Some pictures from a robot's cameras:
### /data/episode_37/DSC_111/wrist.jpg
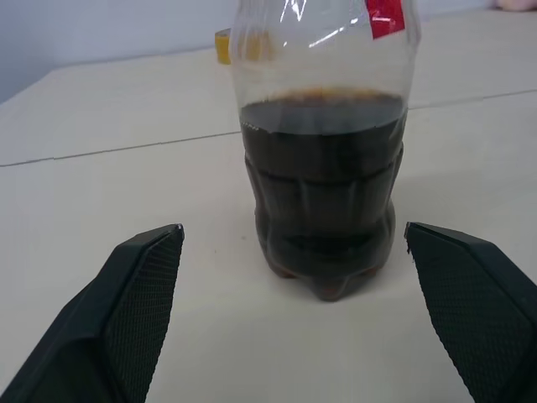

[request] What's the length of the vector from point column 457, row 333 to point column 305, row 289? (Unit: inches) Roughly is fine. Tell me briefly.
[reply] Roughly 4 in in a straight line.
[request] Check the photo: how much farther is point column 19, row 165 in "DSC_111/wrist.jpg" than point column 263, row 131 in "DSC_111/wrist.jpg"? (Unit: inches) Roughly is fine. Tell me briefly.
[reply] Around 7 in, I think.
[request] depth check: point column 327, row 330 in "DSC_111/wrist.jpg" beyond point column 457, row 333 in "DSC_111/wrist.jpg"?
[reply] yes
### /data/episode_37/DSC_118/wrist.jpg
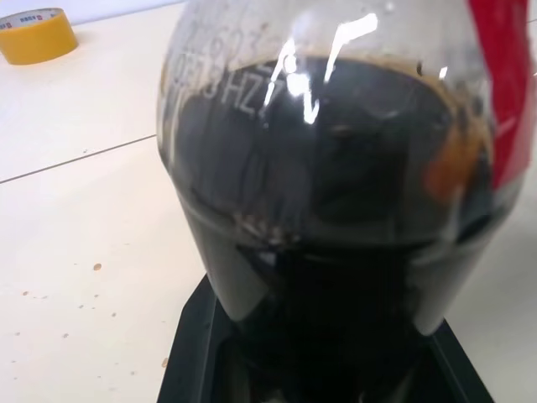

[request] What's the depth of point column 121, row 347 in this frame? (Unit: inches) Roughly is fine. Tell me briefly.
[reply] About 5 in from the camera.
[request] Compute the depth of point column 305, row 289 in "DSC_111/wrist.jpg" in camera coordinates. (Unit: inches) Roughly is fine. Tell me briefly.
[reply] Close to 6 in.
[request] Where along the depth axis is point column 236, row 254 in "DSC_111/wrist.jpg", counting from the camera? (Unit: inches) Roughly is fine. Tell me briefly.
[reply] The camera is 7 in from point column 236, row 254 in "DSC_111/wrist.jpg".
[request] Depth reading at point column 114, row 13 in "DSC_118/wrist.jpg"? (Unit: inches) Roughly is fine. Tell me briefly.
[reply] I'd say 20 in.
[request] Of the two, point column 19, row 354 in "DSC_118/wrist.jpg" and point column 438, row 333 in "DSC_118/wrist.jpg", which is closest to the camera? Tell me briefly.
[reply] Looks like point column 438, row 333 in "DSC_118/wrist.jpg".
